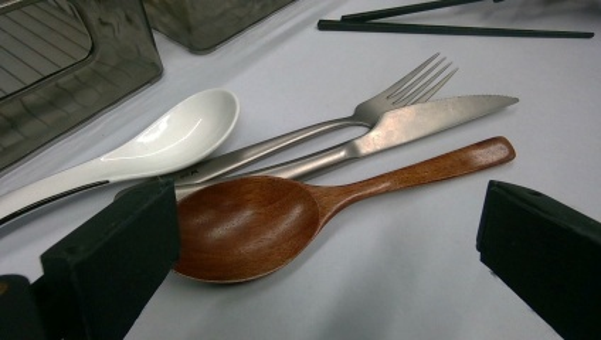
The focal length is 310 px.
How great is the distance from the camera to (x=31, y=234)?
0.414 ft

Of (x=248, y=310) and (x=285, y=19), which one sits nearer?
(x=248, y=310)

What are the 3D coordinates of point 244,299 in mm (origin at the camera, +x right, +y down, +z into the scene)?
(-22, 50, 118)

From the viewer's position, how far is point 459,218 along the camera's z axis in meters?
0.147

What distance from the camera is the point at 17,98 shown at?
0.428 ft

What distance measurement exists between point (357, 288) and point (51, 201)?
0.129 metres

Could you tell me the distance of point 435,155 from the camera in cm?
17.0

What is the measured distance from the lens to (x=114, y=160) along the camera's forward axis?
137 mm

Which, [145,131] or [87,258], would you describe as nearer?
[87,258]

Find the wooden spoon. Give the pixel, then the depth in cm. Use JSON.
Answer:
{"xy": [284, 213], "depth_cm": 13.2}

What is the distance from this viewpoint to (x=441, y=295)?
125 millimetres

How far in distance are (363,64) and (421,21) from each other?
8.9 centimetres

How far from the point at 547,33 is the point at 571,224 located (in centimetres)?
28.1

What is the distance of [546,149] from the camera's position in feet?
0.592

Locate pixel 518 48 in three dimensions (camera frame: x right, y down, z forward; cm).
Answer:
(17.4, -9.7, 24.5)

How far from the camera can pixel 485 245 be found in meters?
0.086

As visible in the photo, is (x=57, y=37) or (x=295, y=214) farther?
(x=57, y=37)

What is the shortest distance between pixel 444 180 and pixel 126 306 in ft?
0.489
